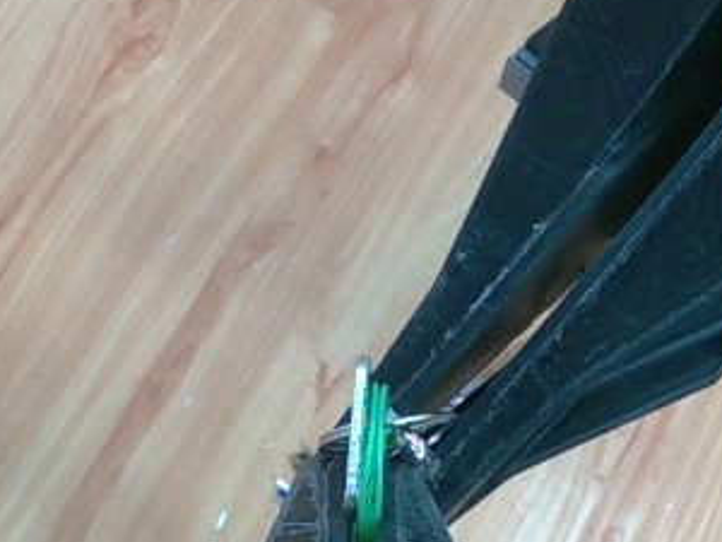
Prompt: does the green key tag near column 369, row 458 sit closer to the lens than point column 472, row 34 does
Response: Yes

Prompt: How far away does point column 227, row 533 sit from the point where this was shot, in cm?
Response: Close to 43.9 cm.

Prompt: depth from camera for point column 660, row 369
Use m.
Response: 0.186 m, roughly.

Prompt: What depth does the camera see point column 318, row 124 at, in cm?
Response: It's about 50.3 cm away.

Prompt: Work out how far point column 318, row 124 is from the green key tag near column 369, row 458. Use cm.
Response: It's about 39.2 cm.

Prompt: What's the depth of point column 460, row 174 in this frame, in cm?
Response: I'd estimate 50.3 cm.

